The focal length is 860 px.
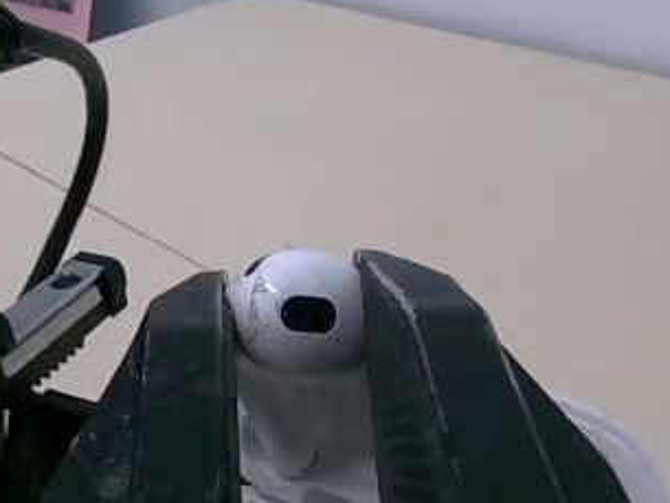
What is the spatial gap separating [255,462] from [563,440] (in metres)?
0.05

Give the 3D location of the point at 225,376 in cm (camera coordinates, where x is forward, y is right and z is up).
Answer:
(7.3, -0.9, -1.1)

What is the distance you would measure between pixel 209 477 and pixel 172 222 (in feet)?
1.42

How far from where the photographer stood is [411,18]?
2.596 ft

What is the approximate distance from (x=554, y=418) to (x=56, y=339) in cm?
11.8

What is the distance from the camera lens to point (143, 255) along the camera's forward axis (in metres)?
0.46

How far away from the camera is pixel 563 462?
0.224ft

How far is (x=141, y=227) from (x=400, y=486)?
420mm

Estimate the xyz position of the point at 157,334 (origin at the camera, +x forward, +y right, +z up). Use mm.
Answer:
(79, -17, -8)

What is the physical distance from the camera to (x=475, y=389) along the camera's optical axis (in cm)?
7.2

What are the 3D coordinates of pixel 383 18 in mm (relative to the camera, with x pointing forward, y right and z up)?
(807, 44, 219)

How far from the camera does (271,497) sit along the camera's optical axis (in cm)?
11.1

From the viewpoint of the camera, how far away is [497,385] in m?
0.07

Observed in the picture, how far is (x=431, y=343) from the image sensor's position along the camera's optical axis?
0.08 metres

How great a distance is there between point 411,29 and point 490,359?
0.72 m

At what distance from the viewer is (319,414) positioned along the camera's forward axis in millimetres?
101

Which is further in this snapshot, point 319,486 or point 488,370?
point 319,486

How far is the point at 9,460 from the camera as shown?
5.91 inches
